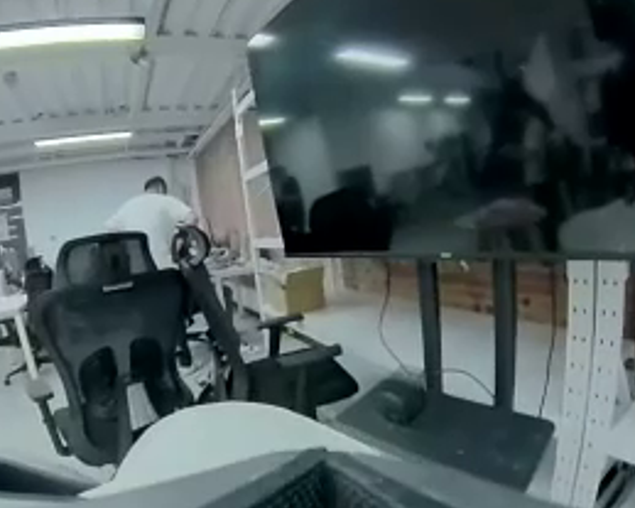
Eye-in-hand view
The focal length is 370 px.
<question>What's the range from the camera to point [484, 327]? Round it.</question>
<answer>139 centimetres.</answer>
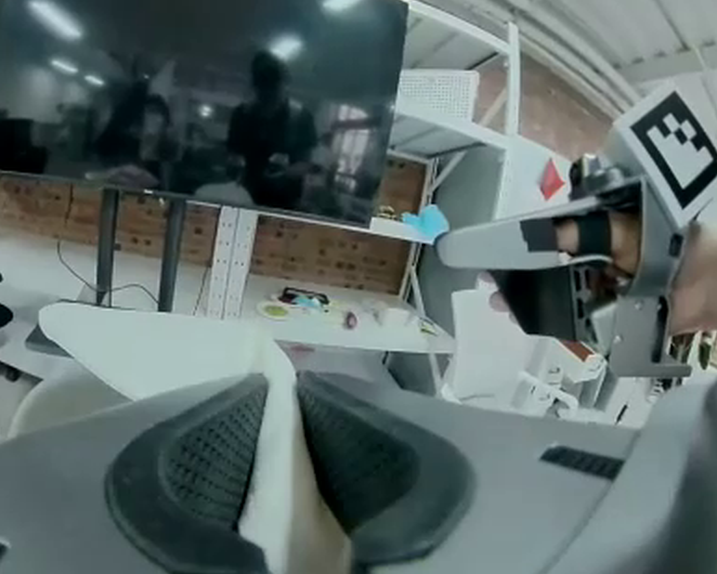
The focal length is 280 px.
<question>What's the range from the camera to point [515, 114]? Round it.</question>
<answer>98 centimetres.</answer>
